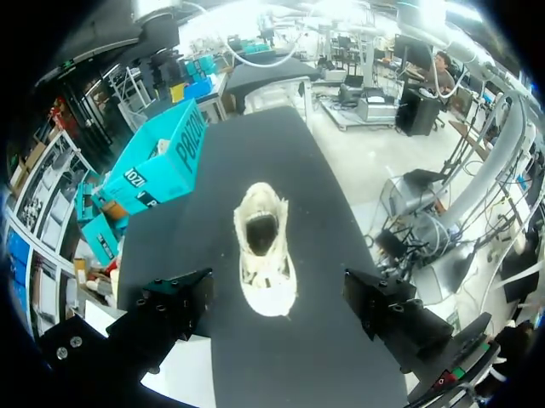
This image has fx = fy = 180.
### If a scanner bar swept this photo starting at its right side, which would it pass over sooner, the shoebox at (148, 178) or the shoe?
(A) the shoebox
(B) the shoe
B

### If the image were flipped vertically, which would be further left, the shoe or the shoebox?
(A) the shoe
(B) the shoebox
B

### A laser rangefinder at the camera fires one pulse that strikes both the shoe and the shoebox. Does the reflection off the shoe come back later?
(A) yes
(B) no
B

### Suppose the wrist-camera picture is spun 180 degrees. Of the shoebox or the shoe, which ends up closer to the image's top?
(A) the shoe
(B) the shoebox
A

